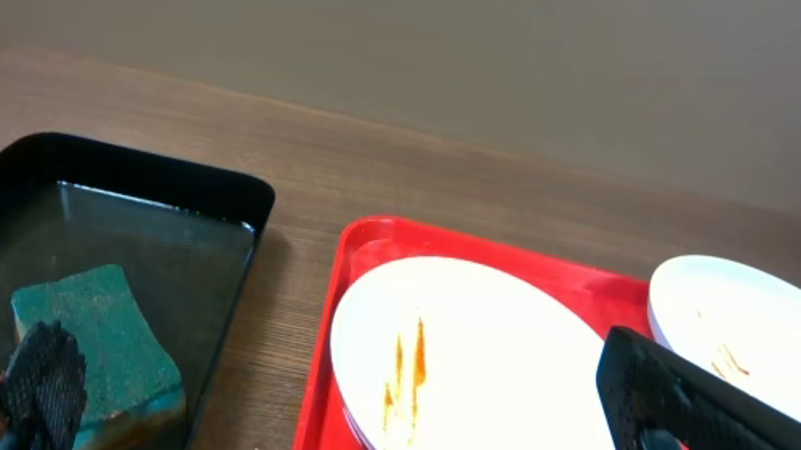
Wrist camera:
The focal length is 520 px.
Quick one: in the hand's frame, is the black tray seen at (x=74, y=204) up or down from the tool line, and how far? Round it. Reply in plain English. Shift 11 cm down.
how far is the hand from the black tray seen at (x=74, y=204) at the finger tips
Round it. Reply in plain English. The black tray is 34 cm away.
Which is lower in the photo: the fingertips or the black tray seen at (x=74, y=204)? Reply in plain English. In the photo, the fingertips appear lower than the black tray seen at (x=74, y=204).
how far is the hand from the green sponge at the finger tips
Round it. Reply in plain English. The green sponge is 18 cm away.
